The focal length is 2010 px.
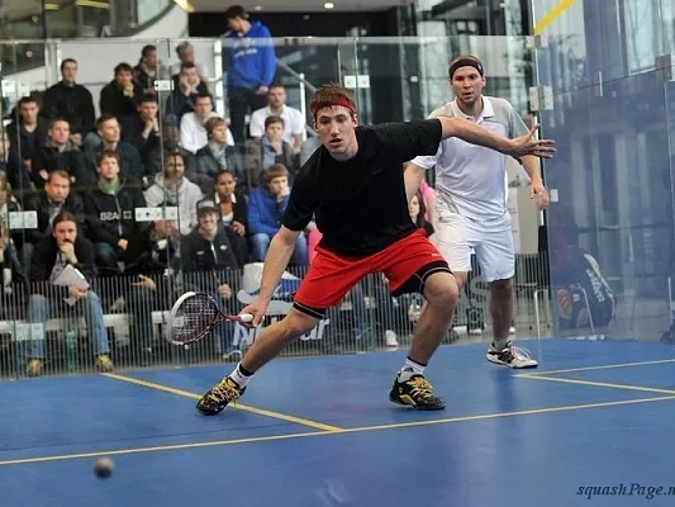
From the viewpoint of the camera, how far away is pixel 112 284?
545 inches

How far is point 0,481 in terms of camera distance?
648 cm

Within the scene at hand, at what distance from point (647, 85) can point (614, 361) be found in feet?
8.62

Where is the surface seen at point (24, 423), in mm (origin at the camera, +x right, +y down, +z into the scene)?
(-1382, 753, 8889)

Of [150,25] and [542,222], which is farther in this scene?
[150,25]

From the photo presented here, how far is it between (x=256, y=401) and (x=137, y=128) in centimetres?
526

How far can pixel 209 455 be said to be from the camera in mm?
6905

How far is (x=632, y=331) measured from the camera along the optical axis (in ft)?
44.1

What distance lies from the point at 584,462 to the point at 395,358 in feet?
23.5

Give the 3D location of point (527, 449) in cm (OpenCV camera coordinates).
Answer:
(62, 64, 654)

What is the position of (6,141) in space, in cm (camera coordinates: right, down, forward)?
(-230, -78, 1401)

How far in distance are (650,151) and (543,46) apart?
198cm

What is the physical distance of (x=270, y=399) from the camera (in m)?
9.54

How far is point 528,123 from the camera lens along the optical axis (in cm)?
1531

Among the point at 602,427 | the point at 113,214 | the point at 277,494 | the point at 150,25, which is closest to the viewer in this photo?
the point at 277,494

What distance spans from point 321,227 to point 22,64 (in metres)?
5.96

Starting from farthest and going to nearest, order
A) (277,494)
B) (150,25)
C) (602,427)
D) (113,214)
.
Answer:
(150,25)
(113,214)
(602,427)
(277,494)

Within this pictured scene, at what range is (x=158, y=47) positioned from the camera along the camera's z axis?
47.4 ft

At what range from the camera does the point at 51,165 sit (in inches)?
559

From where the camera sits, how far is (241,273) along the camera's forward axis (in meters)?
14.2

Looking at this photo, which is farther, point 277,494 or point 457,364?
point 457,364

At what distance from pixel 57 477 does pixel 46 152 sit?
7.92m

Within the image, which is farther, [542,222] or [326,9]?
[326,9]
